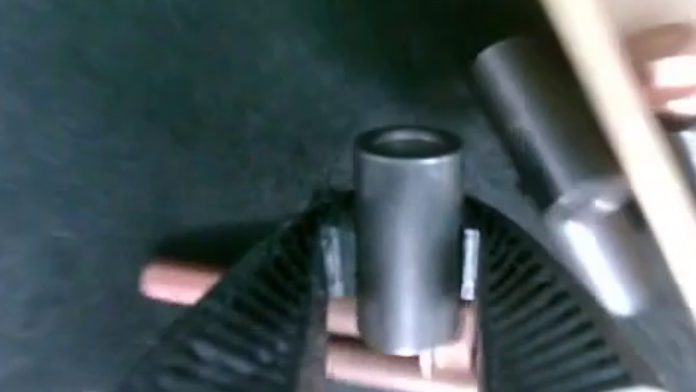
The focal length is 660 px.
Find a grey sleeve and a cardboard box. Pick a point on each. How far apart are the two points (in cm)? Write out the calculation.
Grey sleeve: at (408, 272), depth ≈ 11.8 cm
Cardboard box: at (580, 46), depth ≈ 11.1 cm
Gap in the image plane ≈ 4.9 cm
Depth gap = 11.8 - 11.1 = 0.7 cm
Straight-line distance = √(gap in the image plane² + depth gap²) = √(4.9² + 0.7²) = 4.9 cm
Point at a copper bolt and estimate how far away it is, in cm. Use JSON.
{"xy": [179, 281], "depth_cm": 15.6}
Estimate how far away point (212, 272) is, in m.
0.159
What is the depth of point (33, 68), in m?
0.142
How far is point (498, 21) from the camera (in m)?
0.140
